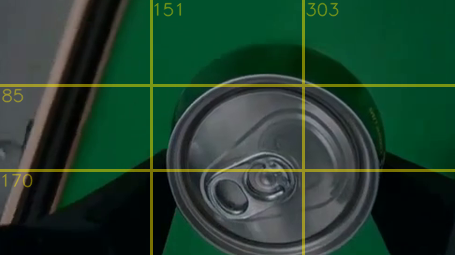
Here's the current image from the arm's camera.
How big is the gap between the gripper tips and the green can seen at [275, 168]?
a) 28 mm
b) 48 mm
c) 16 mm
a) 28 mm
